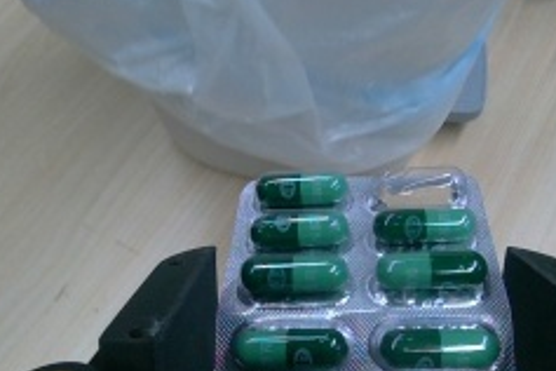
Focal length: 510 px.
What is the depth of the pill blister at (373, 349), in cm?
8.6
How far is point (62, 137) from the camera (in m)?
0.354
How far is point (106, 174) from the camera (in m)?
0.340
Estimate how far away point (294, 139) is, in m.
0.229
